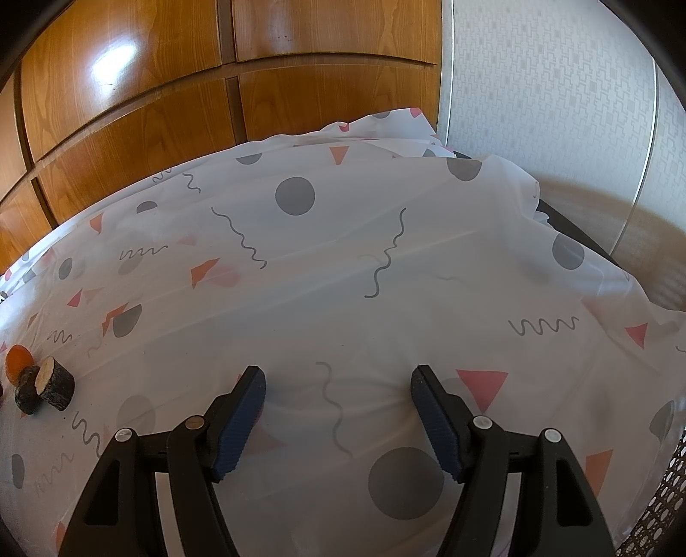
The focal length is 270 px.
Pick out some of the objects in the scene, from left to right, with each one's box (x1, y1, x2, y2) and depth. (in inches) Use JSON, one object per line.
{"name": "white patterned tablecloth", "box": [0, 109, 686, 557], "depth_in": 6.8}
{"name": "brown wooden cabinet", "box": [239, 63, 439, 141], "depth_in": 12.7}

